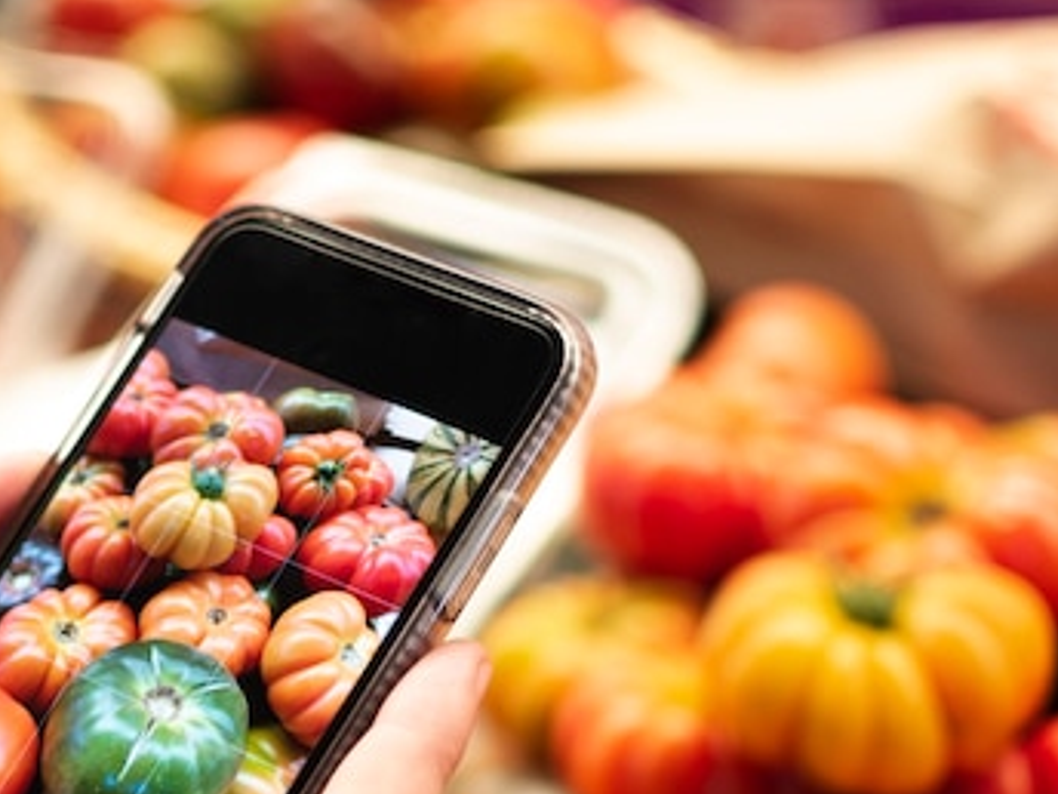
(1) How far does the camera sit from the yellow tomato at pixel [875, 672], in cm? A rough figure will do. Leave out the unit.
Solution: 74
